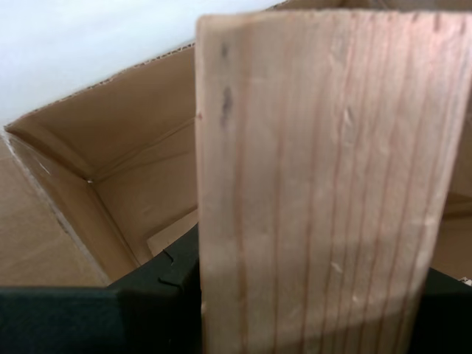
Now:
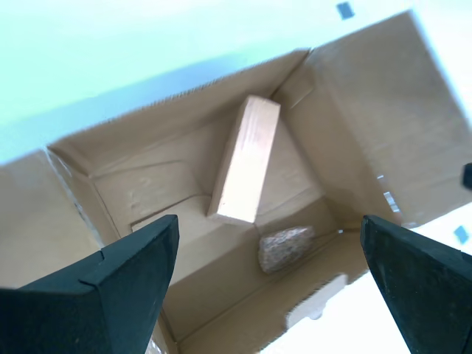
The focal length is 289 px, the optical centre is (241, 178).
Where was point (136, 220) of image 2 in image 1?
[152, 230]
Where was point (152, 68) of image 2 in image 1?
[155, 42]
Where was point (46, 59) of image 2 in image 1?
[26, 44]
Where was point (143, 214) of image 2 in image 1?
[161, 222]
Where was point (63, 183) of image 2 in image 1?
[30, 178]
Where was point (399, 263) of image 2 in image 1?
on the gripper
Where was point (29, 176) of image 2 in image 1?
out of view
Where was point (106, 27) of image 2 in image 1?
out of view
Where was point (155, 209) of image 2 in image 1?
[176, 213]
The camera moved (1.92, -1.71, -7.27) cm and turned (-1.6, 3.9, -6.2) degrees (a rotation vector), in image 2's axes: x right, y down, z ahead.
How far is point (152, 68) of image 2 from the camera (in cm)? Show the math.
In image 1: (155, 42)
Lens distortion: small
Corrected for the turn = (155, 42) rotated by (1.6, -3.9, 6.2) degrees = (148, 19)
Shift in y = 19 - 68 = -49 px
Pixels from centre = 19 - 178 = -159 px
Depth = (focal length · move down - pixels from centre · move ahead) / shift = (289 · (-1.71) - (-159) · (-7.27)) / (-49) = (-494.19 - 1155.93) / (-49) = -1650.12 / (-49) = 33.7 cm
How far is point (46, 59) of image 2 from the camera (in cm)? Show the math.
In image 1: (26, 44)
Lens distortion: small
Corrected for the turn = (26, 44) rotated by (1.6, -3.9, 6.2) degrees = (8, 1)
Shift in y = 1 - 59 = -58 px
Pixels from centre = 1 - 178 = -177 px
Depth = (focal length · move down - pixels from centre · move ahead) / shift = (289 · (-1.71) - (-177) · (-7.27)) / (-58) = (-494.19 - 1286.79) / (-58) = -1780.98 / (-58) = 30.7 cm
